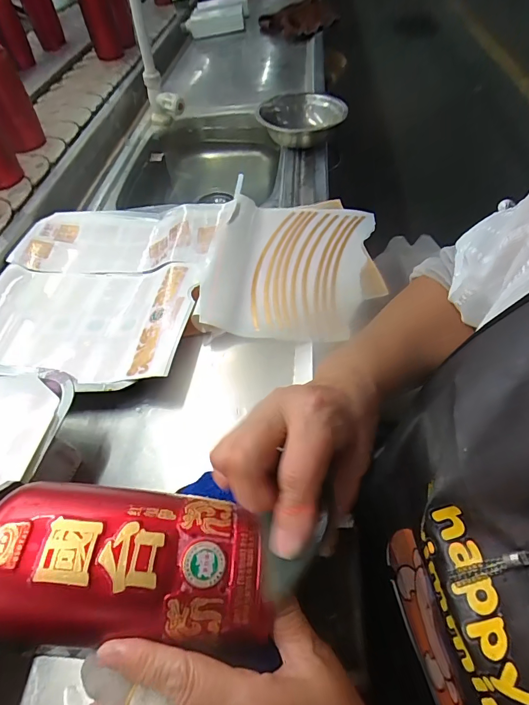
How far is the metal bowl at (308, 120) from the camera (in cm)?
75.9
